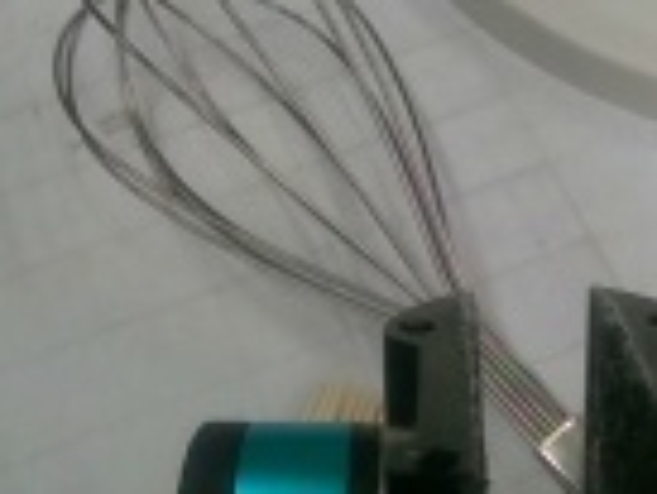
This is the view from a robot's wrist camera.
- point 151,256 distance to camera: 21.2 centimetres
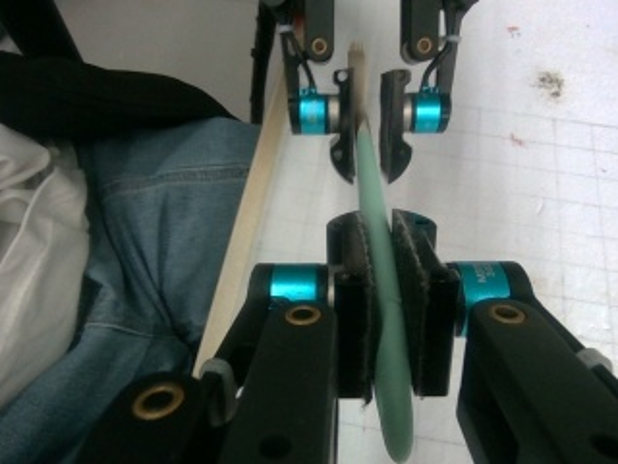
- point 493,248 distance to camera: 22.6 centimetres
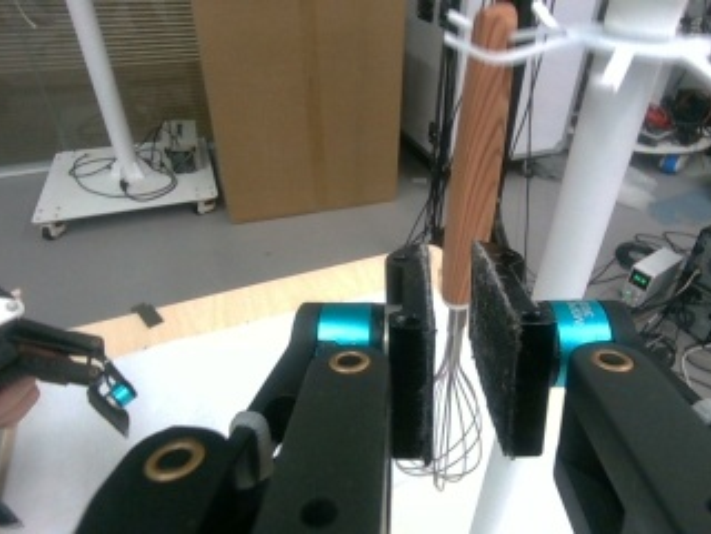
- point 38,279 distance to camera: 175.4 centimetres
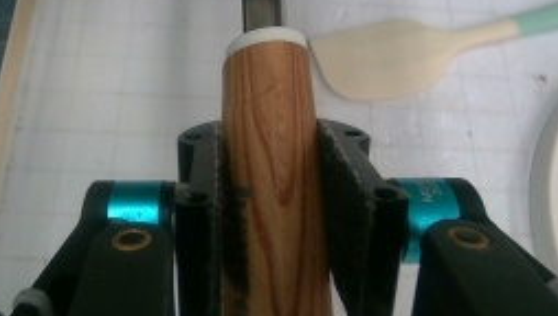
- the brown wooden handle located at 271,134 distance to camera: 8.2 centimetres
